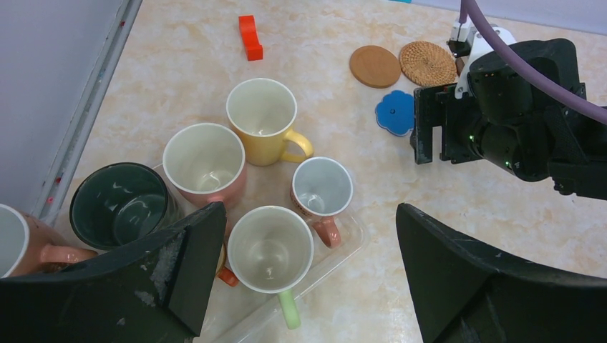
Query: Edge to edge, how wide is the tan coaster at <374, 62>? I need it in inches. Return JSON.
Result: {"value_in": 3.5}
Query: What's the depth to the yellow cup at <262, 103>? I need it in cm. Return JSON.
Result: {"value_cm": 39.6}
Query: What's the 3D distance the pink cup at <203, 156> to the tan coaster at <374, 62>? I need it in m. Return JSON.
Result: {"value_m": 0.336}
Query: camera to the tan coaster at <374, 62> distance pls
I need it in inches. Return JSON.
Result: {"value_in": 21.1}
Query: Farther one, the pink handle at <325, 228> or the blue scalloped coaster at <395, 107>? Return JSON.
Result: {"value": "blue scalloped coaster"}
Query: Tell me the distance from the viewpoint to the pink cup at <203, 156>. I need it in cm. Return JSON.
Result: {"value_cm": 37.6}
